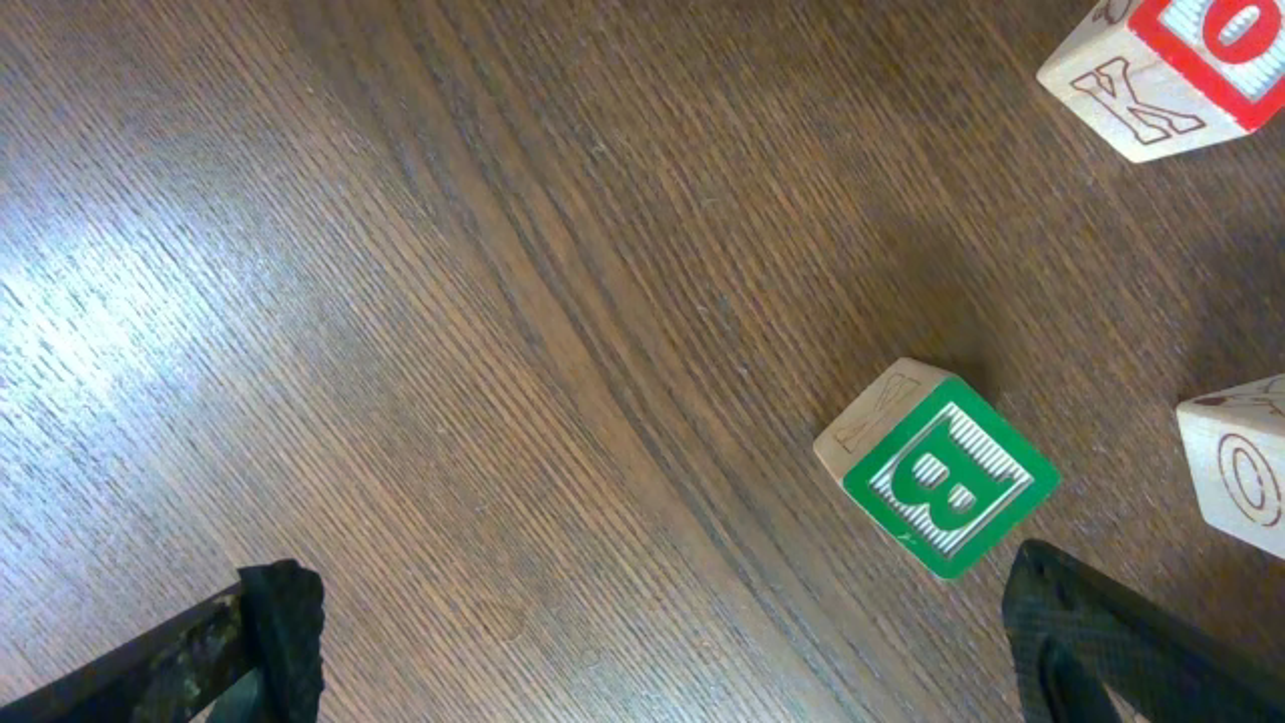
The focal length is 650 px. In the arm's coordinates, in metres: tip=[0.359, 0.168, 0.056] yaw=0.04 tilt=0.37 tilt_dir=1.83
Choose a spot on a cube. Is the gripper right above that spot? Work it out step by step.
Cube: at (1229, 420)
Spot straight below the gripper: (664, 476)
Gap right in the picture ≈ 0.119 m
Gap up in the picture ≈ 0.019 m
Picture right, in the arm's axes = (cos(yaw), sin(yaw)) = (cos(0.04), sin(0.04)) = (0.999, 0.040)
Picture up, in the arm's axes = (-sin(yaw), cos(yaw)) = (-0.040, 0.999)
Move = gap right · picture right + gap up · picture up = 0.119 · (0.999, 0.040) + 0.019 · (-0.040, 0.999) = (0.118, 0.024) m
Target = tip + move = (0.359, 0.168) + (0.118, 0.024) = (0.477, 0.192) m
Distance to move = √(0.118² + 0.024²) = 0.120 m
Lined up (within 0.02 m)? 0.120 ≥ 0.02, so no
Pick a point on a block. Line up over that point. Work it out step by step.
Block: at (1167, 69)
Spot straight below the gripper: (664, 476)
Gap right in the picture ≈ 0.093 m
Gap up in the picture ≈ 0.086 m
Picture right, in the arm's axes = (cos(yaw), sin(yaw)) = (cos(0.04), sin(0.04)) = (0.999, 0.040)
Picture up, in the arm's axes = (-sin(yaw), cos(yaw)) = (-0.040, 0.999)
Move = gap right · picture right + gap up · picture up = 0.093 · (0.999, 0.040) + 0.086 · (-0.040, 0.999) = (0.089, 0.090) m
Target = tip + move = (0.359, 0.168) + (0.089, 0.090) = (0.448, 0.258) m
Distance to move = √(0.089² + 0.090²) = 0.127 m
Already lined up (within 0.02 m)? 0.127 ≥ 0.02, so no
